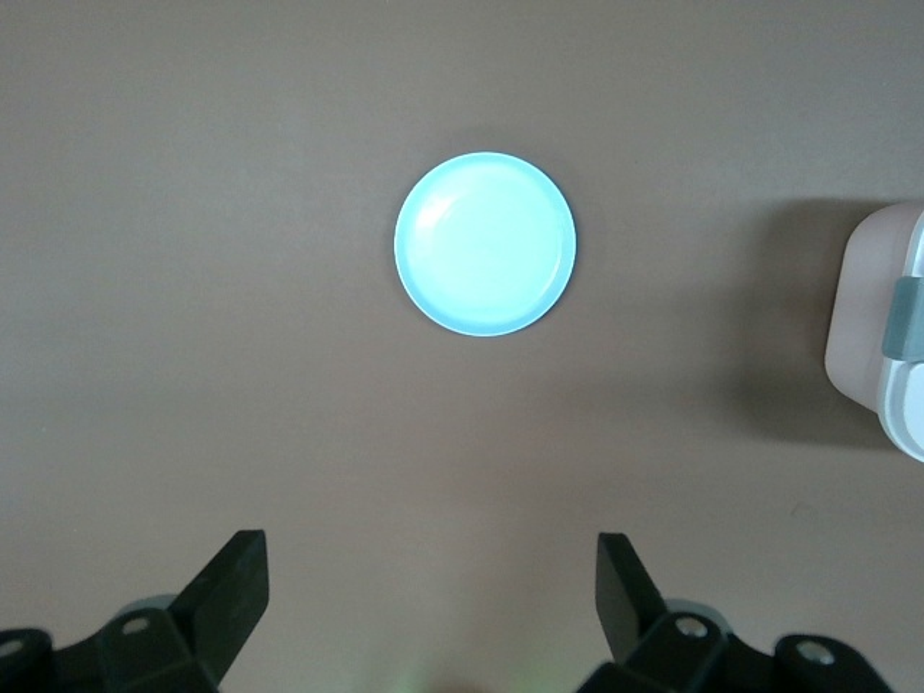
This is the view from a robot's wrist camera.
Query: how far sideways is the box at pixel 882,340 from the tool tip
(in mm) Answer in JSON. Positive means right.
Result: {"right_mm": 342}
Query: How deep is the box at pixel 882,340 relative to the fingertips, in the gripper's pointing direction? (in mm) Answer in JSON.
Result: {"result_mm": 285}
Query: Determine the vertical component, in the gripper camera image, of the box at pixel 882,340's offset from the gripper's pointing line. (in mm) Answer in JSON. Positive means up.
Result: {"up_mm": 48}
